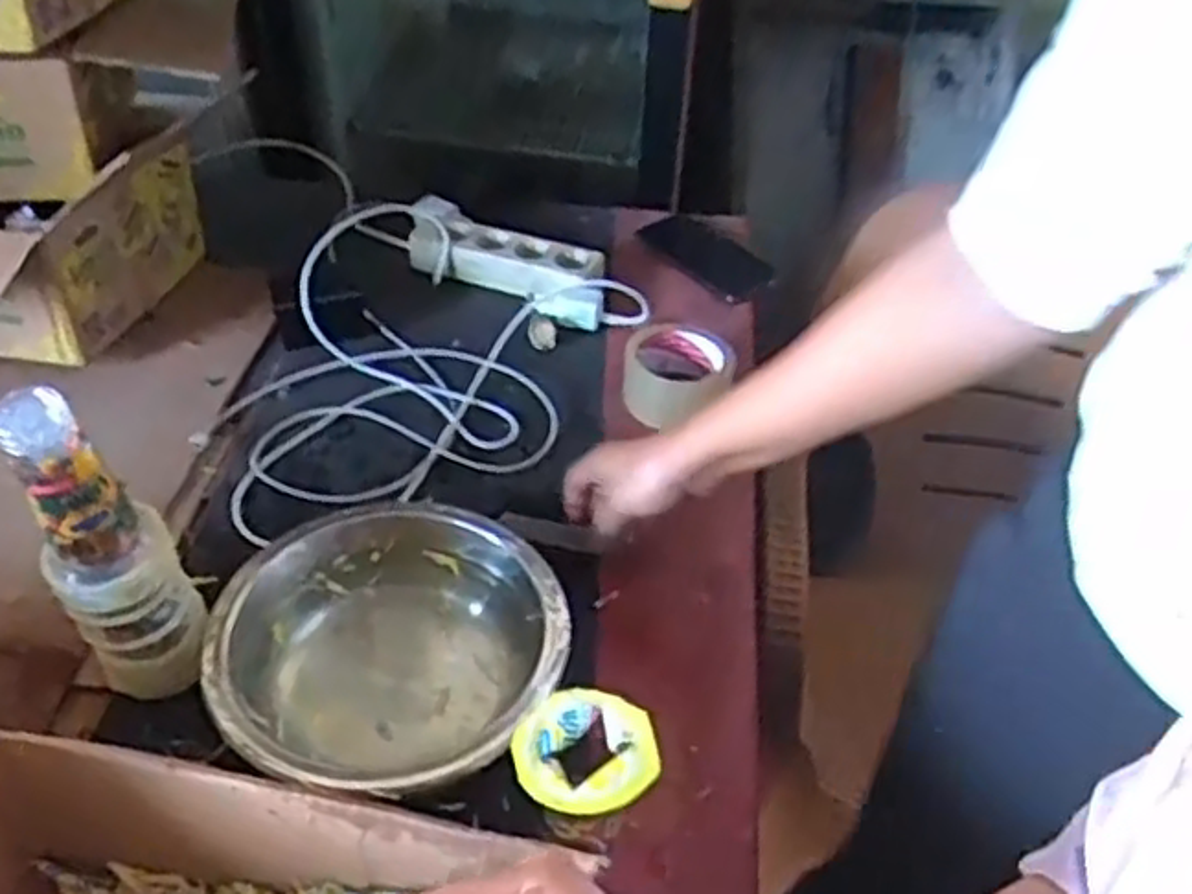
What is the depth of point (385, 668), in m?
0.656
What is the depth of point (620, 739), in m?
0.569
